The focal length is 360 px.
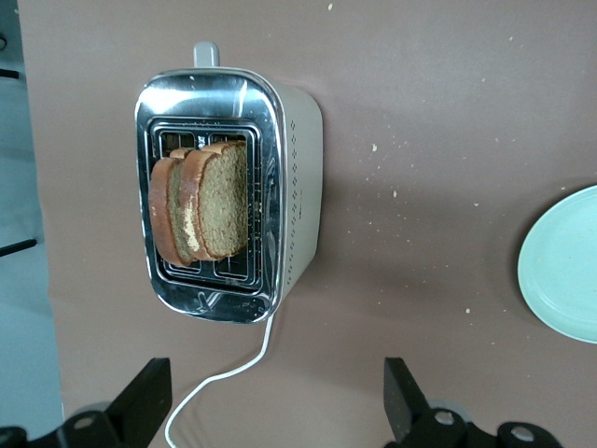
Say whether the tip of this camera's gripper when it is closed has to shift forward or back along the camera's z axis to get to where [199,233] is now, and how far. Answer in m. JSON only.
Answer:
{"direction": "forward", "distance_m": 0.140}

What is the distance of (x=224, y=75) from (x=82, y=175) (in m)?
0.422

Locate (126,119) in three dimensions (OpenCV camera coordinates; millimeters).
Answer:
(-269, -166, 551)

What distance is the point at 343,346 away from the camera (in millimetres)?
555

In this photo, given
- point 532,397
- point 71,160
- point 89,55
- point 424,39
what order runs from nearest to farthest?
point 424,39 < point 532,397 < point 89,55 < point 71,160

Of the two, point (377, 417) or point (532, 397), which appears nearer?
point (532, 397)

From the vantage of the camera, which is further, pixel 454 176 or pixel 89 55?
pixel 89 55

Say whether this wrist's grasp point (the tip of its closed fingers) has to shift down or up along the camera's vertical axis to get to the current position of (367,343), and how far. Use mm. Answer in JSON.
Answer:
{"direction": "down", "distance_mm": 111}

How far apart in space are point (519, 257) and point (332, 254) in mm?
236

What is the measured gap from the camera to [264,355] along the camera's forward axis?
1.964 feet

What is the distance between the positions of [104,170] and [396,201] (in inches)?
18.34

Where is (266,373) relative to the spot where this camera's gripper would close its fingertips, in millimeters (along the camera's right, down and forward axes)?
(-49, 183, 444)

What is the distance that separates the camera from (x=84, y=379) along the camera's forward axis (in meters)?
0.737

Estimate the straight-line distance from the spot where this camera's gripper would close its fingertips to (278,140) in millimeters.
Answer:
204

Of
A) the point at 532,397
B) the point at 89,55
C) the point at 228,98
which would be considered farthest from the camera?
the point at 89,55

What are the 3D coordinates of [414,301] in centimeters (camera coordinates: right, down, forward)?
(15.9, 10.4, 50.7)

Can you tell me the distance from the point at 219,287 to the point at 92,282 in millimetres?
420

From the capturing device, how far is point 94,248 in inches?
25.07

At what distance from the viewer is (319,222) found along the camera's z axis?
20.11 inches

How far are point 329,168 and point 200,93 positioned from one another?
0.715 ft

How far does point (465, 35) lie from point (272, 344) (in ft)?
1.657

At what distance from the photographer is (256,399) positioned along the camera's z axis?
62.9 cm

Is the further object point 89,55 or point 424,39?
point 89,55

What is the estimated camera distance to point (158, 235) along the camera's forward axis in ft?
1.032

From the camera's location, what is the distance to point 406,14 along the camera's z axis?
1.374 feet

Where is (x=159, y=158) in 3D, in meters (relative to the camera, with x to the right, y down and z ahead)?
(-0.137, -0.068, 0.348)

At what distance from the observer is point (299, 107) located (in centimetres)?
37.2
